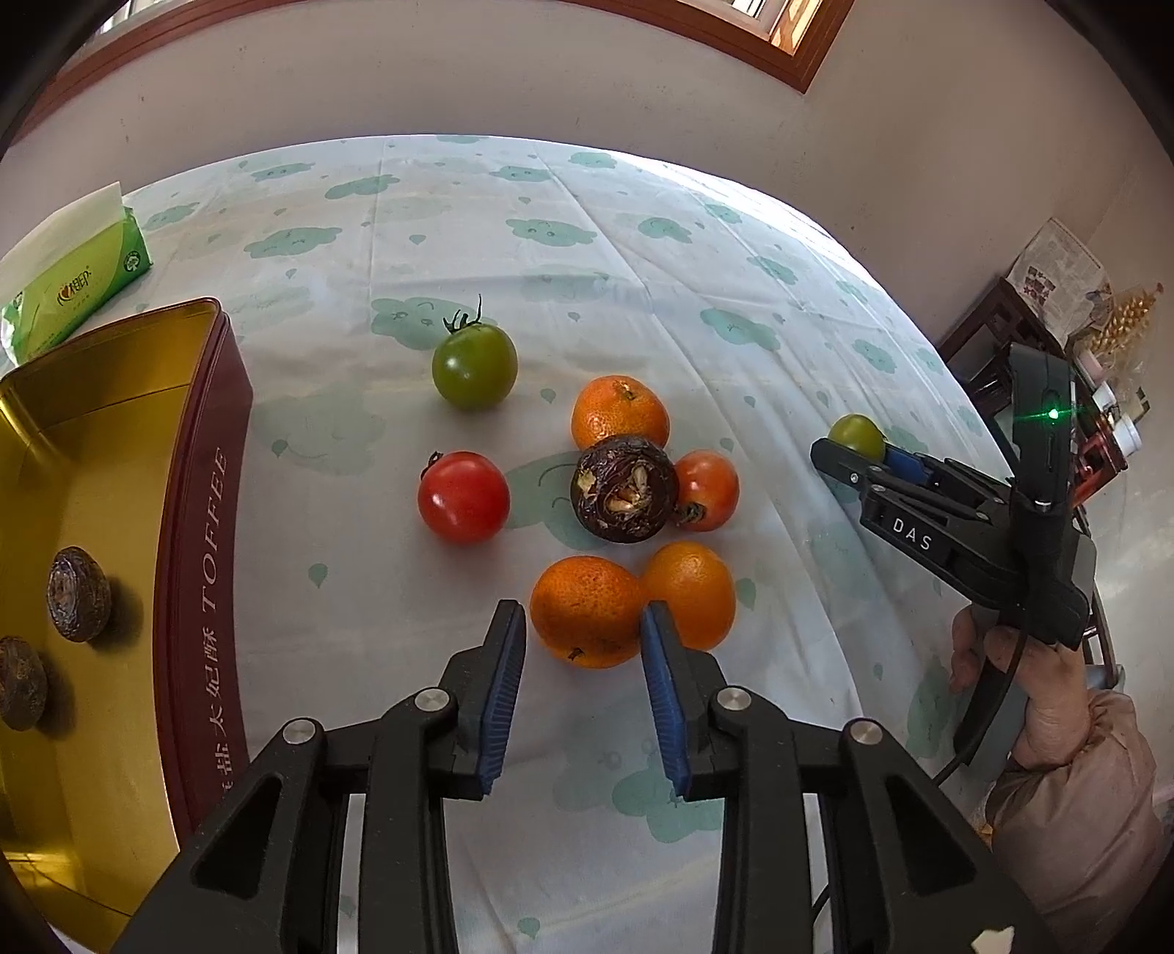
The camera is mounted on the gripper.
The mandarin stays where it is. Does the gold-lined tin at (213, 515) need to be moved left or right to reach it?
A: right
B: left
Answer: A
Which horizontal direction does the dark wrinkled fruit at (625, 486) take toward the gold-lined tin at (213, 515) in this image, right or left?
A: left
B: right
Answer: A
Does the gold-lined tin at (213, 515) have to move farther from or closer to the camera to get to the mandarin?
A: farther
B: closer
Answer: A
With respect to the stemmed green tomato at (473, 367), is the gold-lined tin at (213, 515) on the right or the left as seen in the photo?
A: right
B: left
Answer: B
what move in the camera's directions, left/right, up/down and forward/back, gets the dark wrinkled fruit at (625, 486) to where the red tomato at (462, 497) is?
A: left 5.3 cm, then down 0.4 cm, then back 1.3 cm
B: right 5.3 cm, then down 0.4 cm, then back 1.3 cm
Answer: A
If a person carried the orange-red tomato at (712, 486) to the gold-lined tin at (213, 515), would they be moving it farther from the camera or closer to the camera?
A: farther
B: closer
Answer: B
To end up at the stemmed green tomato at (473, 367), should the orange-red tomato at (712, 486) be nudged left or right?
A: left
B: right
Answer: A
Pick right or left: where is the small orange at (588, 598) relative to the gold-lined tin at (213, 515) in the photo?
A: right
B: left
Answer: A
